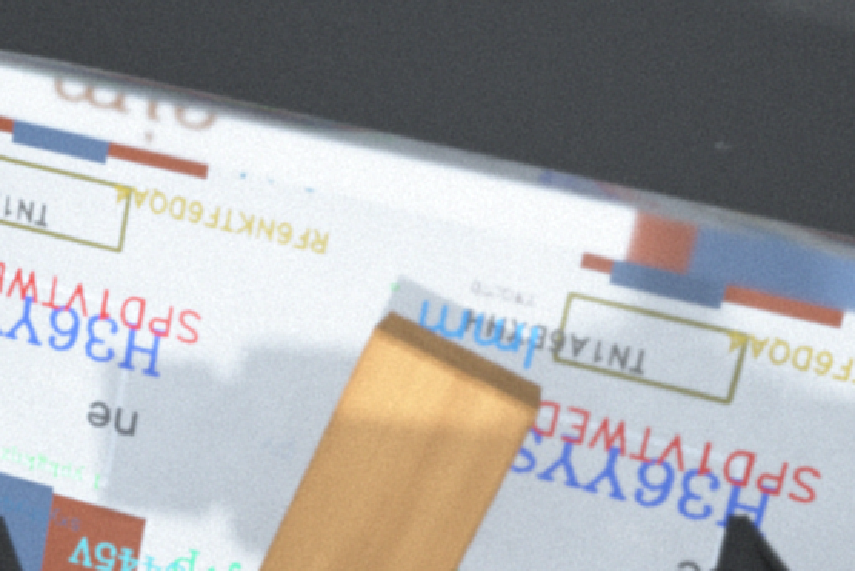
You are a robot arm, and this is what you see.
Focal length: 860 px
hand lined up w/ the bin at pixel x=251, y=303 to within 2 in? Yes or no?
Yes
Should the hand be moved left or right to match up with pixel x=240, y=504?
Should be left.
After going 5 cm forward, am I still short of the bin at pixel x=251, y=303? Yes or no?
No
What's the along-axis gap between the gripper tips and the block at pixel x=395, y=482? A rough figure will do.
Roughly 0.01 m ahead of the tips.
